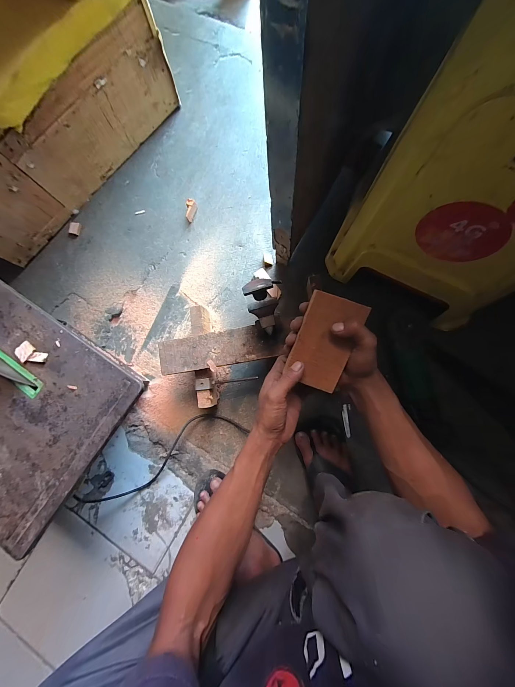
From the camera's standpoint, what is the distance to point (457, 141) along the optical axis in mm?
288

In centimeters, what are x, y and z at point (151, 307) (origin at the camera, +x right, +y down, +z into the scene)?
(-30.2, -10.2, 69.6)

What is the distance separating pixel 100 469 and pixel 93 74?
972 mm

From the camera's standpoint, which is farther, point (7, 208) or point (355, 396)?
point (7, 208)

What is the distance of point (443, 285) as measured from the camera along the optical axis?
1.556ft

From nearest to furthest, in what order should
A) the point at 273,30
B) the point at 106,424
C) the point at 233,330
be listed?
the point at 273,30, the point at 106,424, the point at 233,330

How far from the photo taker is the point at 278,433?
0.358 meters

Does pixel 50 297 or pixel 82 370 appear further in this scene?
pixel 50 297

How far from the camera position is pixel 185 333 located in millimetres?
676

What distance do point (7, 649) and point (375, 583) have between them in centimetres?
98.1

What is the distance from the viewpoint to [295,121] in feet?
1.028

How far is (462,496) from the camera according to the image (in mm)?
308

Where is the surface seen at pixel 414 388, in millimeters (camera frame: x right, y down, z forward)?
(351, 102, 549)

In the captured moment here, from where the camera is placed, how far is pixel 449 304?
19.68 inches

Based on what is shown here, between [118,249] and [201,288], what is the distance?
0.286 meters

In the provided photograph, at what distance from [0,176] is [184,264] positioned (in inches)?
17.87

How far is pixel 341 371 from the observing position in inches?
14.14

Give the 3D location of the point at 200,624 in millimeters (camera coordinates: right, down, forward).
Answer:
(-66, 324, 284)

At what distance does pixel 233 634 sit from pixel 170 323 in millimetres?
611

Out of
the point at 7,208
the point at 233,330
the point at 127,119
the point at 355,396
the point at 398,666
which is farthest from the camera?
the point at 127,119

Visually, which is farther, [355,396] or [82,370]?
[82,370]

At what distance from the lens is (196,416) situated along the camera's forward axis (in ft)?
2.104

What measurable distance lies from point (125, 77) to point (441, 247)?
0.874 metres
